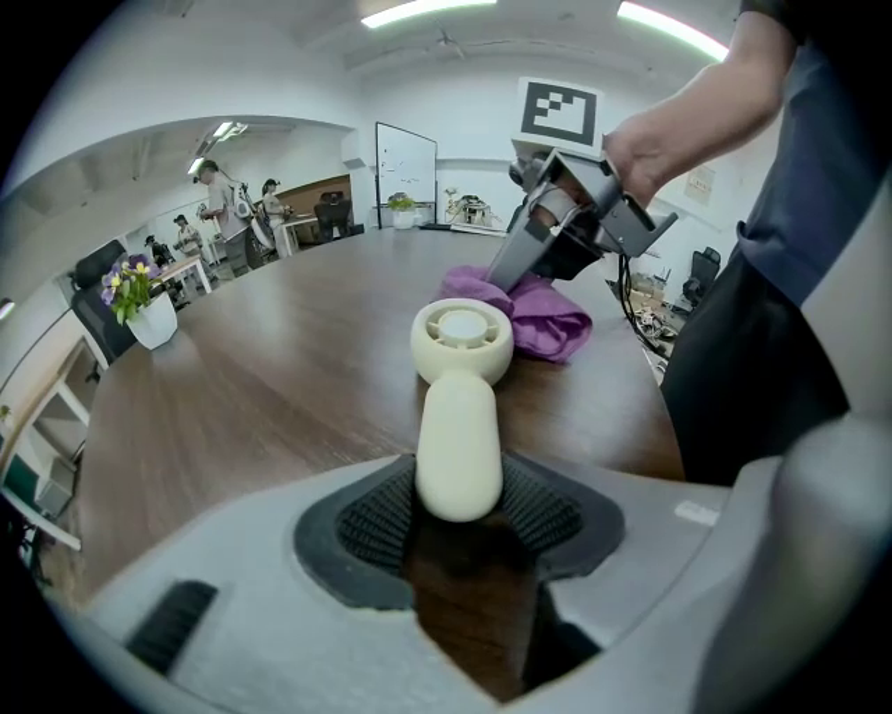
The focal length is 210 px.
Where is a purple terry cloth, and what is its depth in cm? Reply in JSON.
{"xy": [537, 315], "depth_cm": 17.0}
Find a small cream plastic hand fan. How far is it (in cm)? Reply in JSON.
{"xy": [462, 350], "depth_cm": 11.5}
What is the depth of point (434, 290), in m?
0.292
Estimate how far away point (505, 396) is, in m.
0.151
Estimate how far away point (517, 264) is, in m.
0.162
